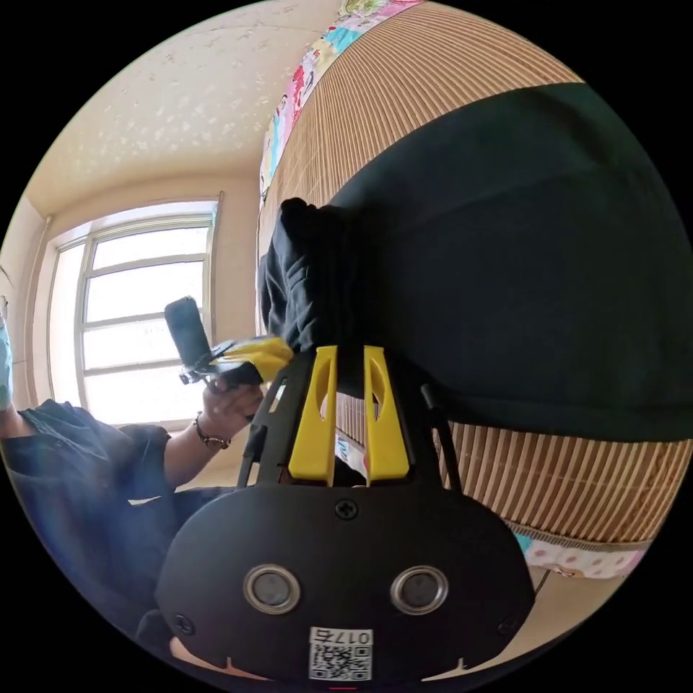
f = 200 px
Q: 0.91m — is the spot at (193, 284) closer than that to the camera?
A: no
Q: Range to the spot at (177, 262) (m)? Round it.
A: ~1.32m
Q: The spot at (241, 519) and the spot at (186, 408): which is further from the camera?
A: the spot at (186, 408)
Q: I want to know how far the spot at (388, 423) is from the spot at (193, 284). [m] Round it.
A: ~2.06m
